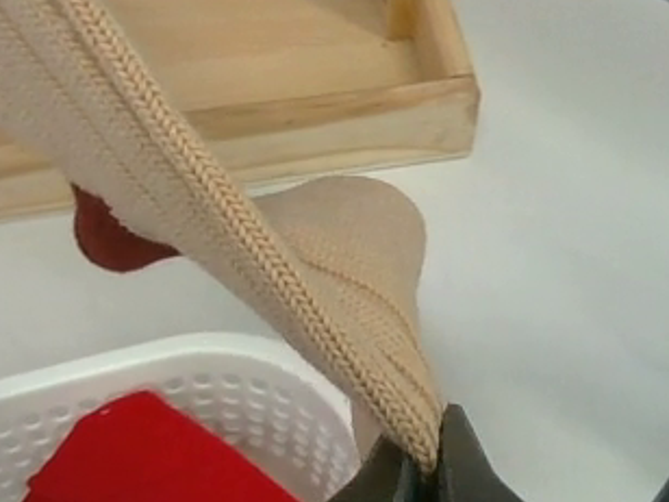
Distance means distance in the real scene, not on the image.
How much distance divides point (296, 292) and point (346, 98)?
1.186 ft

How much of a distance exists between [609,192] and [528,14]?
153 mm

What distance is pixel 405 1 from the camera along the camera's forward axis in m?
0.530

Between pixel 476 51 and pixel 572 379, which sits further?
pixel 476 51

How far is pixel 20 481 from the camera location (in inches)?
14.99

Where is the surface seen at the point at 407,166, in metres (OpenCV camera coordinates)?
(0.044, -0.049, 0.507)

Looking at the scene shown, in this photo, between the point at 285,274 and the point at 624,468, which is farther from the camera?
the point at 624,468

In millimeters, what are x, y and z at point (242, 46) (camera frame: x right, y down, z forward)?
(-56, -127, 553)

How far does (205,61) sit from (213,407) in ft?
0.843

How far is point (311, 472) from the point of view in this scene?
1.185ft

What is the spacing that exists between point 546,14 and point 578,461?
0.317 metres

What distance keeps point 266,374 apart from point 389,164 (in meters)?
0.194

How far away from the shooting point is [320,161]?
0.490m

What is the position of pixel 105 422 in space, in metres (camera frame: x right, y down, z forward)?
(-0.091, 0.069, 0.348)

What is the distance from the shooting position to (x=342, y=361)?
0.116 metres

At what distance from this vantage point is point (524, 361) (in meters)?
0.437

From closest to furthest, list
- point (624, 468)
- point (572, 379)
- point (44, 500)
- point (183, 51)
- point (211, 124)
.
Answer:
point (44, 500)
point (624, 468)
point (572, 379)
point (211, 124)
point (183, 51)

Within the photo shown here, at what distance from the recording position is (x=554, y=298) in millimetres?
457

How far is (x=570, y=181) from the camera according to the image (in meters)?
0.500

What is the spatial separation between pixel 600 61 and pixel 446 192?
15.3 centimetres

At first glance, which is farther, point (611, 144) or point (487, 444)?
point (611, 144)

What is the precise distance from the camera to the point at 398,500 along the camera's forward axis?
0.323ft

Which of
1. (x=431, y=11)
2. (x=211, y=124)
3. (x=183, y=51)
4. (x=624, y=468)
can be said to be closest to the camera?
(x=624, y=468)
